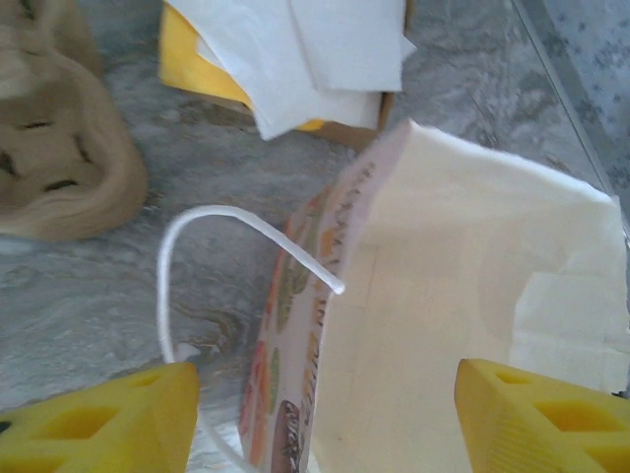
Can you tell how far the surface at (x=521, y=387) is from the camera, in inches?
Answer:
Estimated at 2.9 in.
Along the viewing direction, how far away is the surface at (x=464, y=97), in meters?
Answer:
Approximately 0.494 m.
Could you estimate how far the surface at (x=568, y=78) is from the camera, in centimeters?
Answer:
About 58.6 cm.
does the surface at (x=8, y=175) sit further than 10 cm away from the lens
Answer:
Yes
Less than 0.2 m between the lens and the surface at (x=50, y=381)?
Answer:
No
